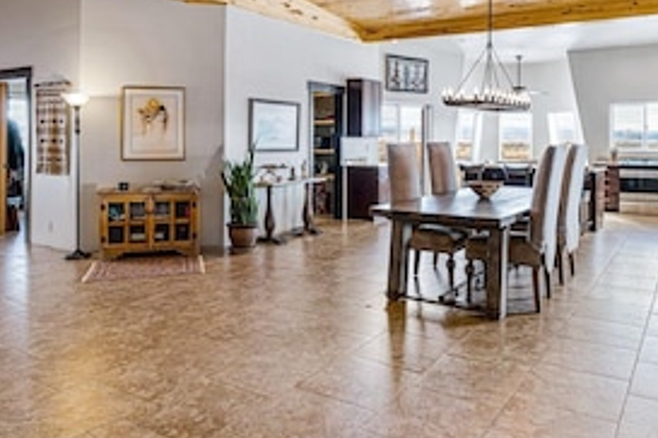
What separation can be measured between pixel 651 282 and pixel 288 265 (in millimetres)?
3210

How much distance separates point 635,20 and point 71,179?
21.9ft

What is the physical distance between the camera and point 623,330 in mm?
3718

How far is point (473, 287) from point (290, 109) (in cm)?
354

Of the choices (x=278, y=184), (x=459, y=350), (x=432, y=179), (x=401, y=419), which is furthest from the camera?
(x=278, y=184)

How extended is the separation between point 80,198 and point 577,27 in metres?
6.23

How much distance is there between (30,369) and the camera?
3.42 metres

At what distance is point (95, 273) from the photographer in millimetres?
5628

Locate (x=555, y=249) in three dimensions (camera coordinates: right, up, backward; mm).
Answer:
(1783, -208, -4510)

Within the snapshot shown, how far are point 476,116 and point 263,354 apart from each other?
26.8ft

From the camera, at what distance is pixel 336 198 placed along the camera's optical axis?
846 cm

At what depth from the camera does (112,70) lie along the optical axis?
639 cm

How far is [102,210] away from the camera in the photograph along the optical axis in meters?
6.12

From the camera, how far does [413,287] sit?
4888mm

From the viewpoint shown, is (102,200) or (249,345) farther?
(102,200)

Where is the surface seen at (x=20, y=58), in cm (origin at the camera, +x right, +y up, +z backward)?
(-361, 195, -708)

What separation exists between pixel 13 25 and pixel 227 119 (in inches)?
119

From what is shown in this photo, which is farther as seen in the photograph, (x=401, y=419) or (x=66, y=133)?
(x=66, y=133)

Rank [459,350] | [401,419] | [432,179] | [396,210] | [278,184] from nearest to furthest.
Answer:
[401,419] → [459,350] → [396,210] → [432,179] → [278,184]

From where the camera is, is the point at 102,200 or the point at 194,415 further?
the point at 102,200

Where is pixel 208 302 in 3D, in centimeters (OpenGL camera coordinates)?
(-87, -58, -463)

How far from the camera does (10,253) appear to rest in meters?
6.60

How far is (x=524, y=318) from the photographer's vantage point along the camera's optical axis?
4.03m
